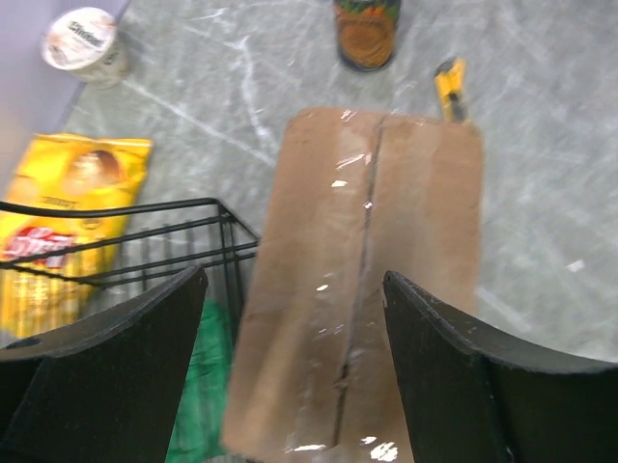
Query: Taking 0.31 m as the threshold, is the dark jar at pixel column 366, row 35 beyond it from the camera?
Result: yes
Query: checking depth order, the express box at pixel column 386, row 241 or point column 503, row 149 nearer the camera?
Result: the express box at pixel column 386, row 241
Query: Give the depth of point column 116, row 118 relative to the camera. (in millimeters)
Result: 491 mm
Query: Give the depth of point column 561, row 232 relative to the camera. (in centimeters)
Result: 37.7 cm
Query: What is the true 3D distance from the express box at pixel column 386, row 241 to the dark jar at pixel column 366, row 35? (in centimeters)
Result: 31.4 cm
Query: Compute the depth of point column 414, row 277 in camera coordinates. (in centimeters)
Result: 16.8 cm
